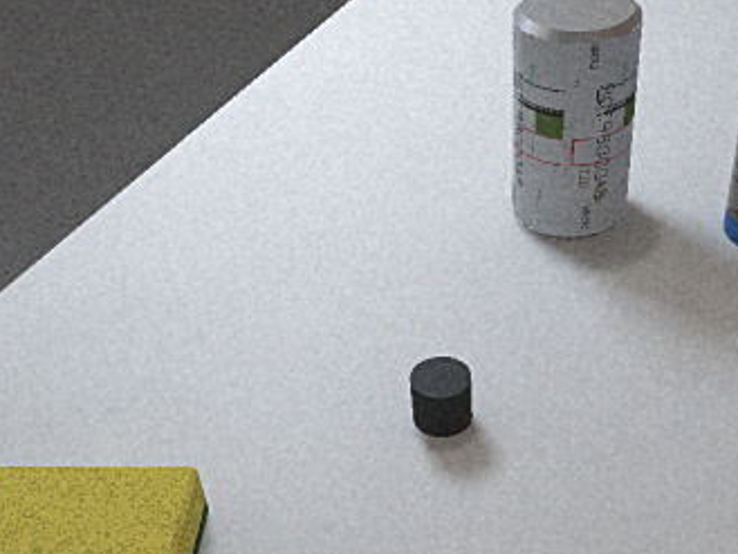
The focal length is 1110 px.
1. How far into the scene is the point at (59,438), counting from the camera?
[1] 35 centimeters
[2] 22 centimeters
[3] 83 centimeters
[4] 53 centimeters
4
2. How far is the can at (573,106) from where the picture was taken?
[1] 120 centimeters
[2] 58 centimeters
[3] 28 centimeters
2
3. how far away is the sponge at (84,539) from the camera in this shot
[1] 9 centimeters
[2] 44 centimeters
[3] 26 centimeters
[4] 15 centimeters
2
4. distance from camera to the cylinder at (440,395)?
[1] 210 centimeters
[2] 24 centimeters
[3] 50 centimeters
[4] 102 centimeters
3
